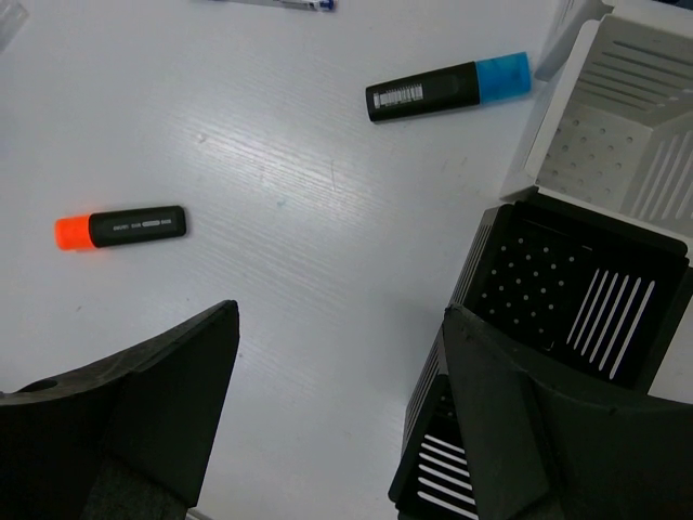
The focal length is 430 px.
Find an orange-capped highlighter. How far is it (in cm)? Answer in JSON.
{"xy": [133, 226], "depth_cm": 32.0}
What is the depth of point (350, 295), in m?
0.309
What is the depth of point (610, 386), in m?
0.079
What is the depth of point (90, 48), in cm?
33.2
